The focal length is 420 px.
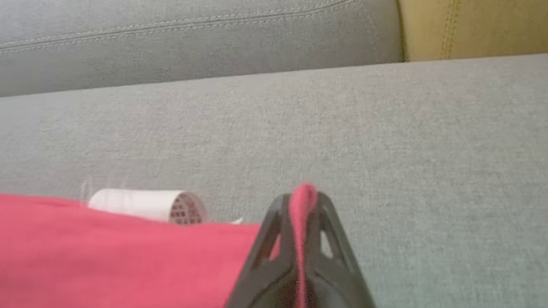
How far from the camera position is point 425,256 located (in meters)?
0.167

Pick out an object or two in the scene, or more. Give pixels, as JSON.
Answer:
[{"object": "white label", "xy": [144, 206]}]

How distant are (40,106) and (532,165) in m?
0.319

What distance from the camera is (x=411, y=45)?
17.44 inches

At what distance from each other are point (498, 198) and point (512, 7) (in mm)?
223

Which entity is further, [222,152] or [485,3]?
[485,3]

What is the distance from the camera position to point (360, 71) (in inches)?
11.57

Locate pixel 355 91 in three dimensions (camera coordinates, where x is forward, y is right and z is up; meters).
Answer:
(0.263, 0.052, 0.039)

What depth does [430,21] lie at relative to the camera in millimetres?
394

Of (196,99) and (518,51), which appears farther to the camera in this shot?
(518,51)

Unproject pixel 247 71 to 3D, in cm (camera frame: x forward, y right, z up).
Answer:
(43.7, -2.7, 8.5)

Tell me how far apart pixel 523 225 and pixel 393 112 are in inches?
3.76

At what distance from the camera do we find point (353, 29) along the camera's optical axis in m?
0.429

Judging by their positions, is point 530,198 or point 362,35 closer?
point 530,198

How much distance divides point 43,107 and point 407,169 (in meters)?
0.256

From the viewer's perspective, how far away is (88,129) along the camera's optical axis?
273 millimetres

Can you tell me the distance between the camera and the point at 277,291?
7.5 cm

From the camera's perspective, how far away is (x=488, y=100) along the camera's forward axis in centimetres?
23.7
